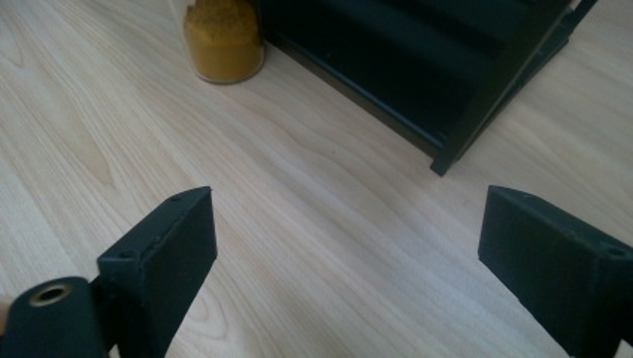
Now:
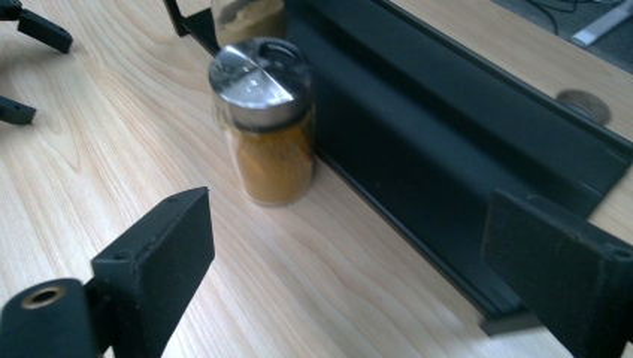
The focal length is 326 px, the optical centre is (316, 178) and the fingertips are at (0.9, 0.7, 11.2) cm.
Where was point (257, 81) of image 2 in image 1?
out of view
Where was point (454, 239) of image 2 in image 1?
[405, 96]
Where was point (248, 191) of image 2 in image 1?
[200, 72]
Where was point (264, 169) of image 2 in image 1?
[212, 38]
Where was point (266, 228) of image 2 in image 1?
[219, 103]
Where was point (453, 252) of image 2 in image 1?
[406, 108]
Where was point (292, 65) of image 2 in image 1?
out of view
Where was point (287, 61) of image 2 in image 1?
out of view
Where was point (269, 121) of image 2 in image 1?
out of view
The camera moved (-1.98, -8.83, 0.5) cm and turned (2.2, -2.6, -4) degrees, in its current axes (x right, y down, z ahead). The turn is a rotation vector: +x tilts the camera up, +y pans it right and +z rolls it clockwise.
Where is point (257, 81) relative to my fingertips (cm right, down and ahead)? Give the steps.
Same point in image 1: out of view, so can't triangulate
Estimated depth ≈ 17.0 cm
Right of the camera = (x - centre x) × depth / focal length = (257 - 316) × 17.0 / 326 = -3.1 cm
Down from the camera = (y - centre y) × depth / focal length = (81 - 178) × 17.0 / 326 = -5.1 cm
From the fingertips = (right, down, depth) - fingertips = (-3.1, -5.1, 17.0) - (0.9, 0.7, 11.2) = (-4.0, -5.8, 5.8) cm
Between the fingers? no
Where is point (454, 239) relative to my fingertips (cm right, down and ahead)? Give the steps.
Same point in image 1: (405, 96)
Lens distortion: small
With the camera's turn undone = (405, 96) rotated by (-2.2, 2.6, 4) degrees = (425, 115)
Disparity in y = 115 - 239 = -124 px
Pixels from centre = 115 - 178 = -63 px
Depth = (focal length × move down - pixels from centre × move ahead) / disparity = (326 × (-8.83) - (-63) × 0.5) / (-124) = (-2878.58 - (-31.5)) / (-124) = -2847.08 / (-124) = 23.0 cm
Right of the camera = (x - centre x) × depth / focal length = (454 - 316) × 23.0 / 326 = 9.7 cm
Down from the camera = (y - centre y) × depth / focal length = (239 - 178) × 23.0 / 326 = 4.3 cm
From the fingertips = (right, down, depth) - fingertips = (9.7, 4.3, 23.0) - (0.9, 0.7, 11.2) = (8.8, 3.6, 11.8) cm
Between the fingers? no
